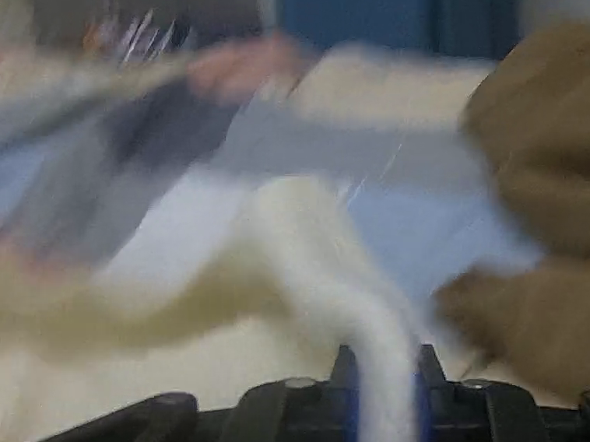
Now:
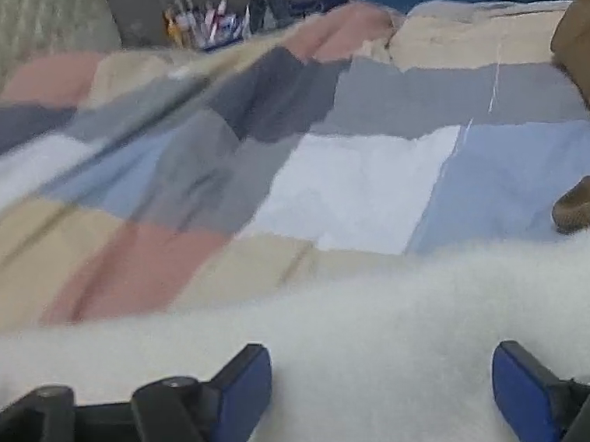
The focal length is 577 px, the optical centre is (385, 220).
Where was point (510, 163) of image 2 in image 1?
[395, 235]
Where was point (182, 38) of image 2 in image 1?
[99, 45]
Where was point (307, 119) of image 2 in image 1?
[191, 158]
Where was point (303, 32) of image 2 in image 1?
[210, 65]
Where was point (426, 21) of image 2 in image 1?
[337, 71]
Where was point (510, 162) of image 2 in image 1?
[396, 234]
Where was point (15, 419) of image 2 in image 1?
on the gripper
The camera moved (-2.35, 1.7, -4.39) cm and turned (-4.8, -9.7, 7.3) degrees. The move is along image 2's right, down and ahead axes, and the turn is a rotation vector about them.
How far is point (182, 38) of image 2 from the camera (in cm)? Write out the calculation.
In image 1: (99, 45)
Lens distortion: too large to triangulate
Estimated depth ≈ 141.1 cm
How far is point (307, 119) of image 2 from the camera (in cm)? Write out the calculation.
In image 1: (191, 158)
Lens distortion: too large to triangulate
Estimated depth ≈ 65.7 cm
